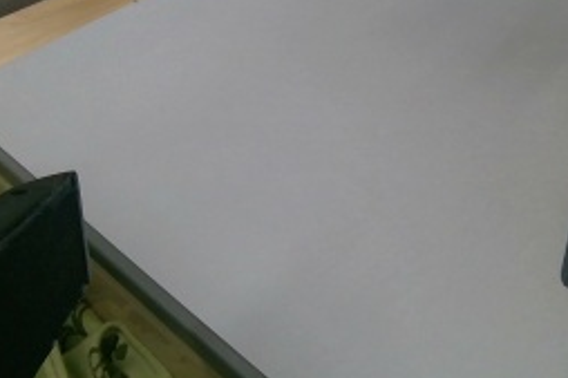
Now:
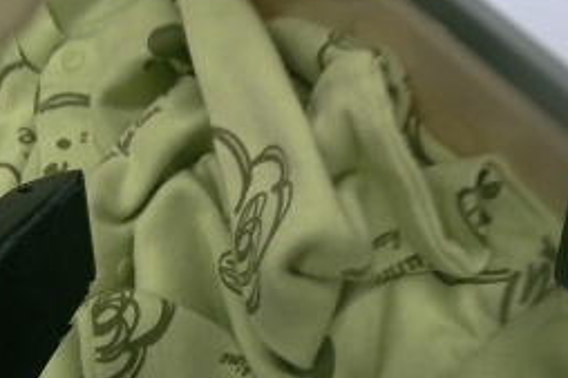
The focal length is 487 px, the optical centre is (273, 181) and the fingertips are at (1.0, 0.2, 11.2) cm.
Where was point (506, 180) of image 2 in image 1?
[129, 341]
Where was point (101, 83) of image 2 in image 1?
out of view
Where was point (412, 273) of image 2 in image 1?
out of view
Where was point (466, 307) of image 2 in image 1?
out of view
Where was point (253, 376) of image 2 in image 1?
out of view
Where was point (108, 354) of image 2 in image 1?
out of view
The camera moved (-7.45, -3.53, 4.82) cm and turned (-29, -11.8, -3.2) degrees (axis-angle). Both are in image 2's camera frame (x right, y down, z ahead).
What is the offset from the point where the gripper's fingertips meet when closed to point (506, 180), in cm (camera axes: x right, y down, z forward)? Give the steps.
In image 1: (129, 341)
Lens distortion: small
Without the rotation = (129, 341) rotated by (29, 11.8, 3.2) degrees = (236, 81)
Shift in x = 236 − 506 = -270 px
Pixels from centre = 236 − 273 = -37 px
Depth = (focal length × move right − pixels from centre × move ahead) / shift = (487 × (-7.45) − (-37) × 4.82) / (-270) = (-3628.15 − (-178.34)) / (-270) = -3449.81 / (-270) = 12.8 cm
Right of the camera = (x − centre x) × depth / focal length = (506 − 273) × 12.8 / 487 = 6.1 cm
Down from the camera = (y − centre y) × depth / focal length = (180 − 181) × 12.8 / 487 = 0.0 cm
Offset = (right, down, depth) − fingertips = (6.1, 0.0, 12.8) − (1.0, 0.2, 11.2) = (5.1, -0.2, 1.6) cm
Between the fingers? no
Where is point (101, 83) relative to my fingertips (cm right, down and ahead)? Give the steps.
In image 1: out of view, so can't triangulate
Depth by eye ≈ 17.7 cm
Right of the camera = (x − centre x) × depth / focal length = (101 − 273) × 17.7 / 487 = -6.3 cm
Down from the camera = (y − centre y) × depth / focal length = (83 − 181) × 17.7 / 487 = -3.6 cm
Offset = (right, down, depth) − fingertips = (-6.3, -3.6, 17.7) − (1.0, 0.2, 11.2) = (-7.3, -3.8, 6.5) cm
Between the fingers? no
